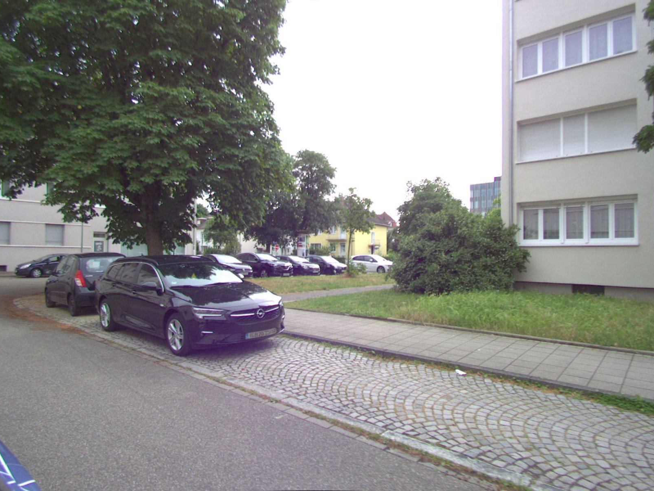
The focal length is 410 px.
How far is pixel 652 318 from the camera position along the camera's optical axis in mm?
7169

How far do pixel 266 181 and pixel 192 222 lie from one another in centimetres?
372

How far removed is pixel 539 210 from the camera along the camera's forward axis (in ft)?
45.5

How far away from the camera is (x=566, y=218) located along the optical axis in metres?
13.4

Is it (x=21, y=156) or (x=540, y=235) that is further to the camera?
(x=21, y=156)

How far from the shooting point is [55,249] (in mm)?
28524

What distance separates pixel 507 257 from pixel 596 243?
8.41 ft

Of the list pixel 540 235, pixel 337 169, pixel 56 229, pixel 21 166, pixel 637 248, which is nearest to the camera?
pixel 637 248

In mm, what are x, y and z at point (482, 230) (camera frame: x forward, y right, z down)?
(14068, 5319, -509)

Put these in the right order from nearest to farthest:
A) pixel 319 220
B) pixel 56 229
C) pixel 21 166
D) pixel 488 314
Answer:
pixel 488 314
pixel 21 166
pixel 56 229
pixel 319 220

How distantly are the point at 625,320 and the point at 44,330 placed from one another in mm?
10703

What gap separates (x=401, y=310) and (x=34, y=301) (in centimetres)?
1138

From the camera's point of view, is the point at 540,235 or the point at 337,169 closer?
the point at 540,235

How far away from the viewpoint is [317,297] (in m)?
13.2

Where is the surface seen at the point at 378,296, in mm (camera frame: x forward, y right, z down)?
(12859, 1609, 1546)

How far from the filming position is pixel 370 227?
23446 millimetres

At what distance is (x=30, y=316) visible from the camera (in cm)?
993

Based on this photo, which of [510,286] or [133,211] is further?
[133,211]

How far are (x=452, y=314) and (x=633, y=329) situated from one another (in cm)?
272

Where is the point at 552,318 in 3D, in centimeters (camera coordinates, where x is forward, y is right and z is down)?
(711, 387, 123)

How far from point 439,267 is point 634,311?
5.68 meters

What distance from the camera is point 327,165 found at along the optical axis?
5100 cm

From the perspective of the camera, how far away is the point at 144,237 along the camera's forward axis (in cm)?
1758
